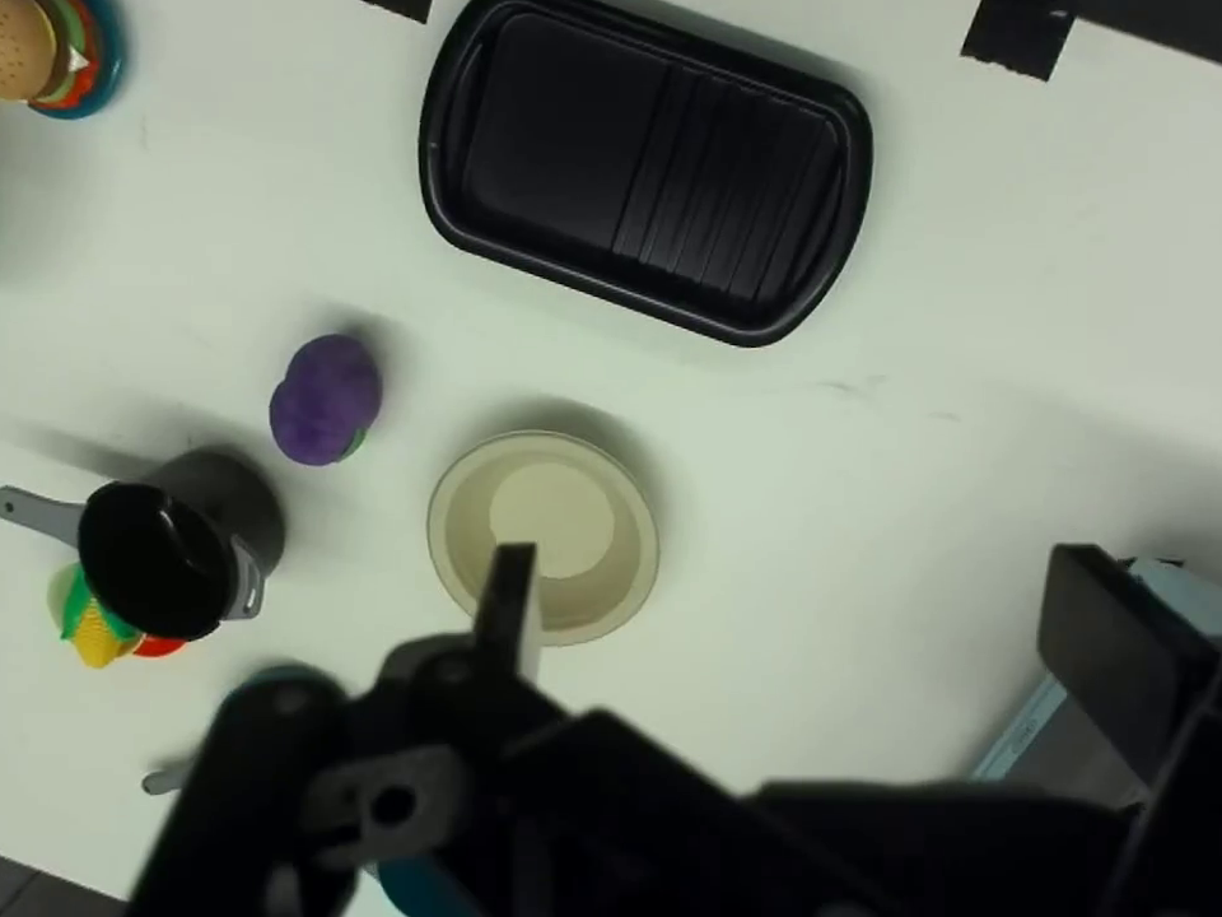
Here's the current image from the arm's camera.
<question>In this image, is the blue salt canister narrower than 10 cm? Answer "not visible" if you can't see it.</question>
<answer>not visible</answer>
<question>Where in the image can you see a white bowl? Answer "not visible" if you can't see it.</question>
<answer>(563, 508)</answer>
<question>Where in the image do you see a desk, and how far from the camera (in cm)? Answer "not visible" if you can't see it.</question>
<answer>(904, 508), 61.2 cm</answer>
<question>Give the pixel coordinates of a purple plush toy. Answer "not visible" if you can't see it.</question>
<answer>(326, 396)</answer>
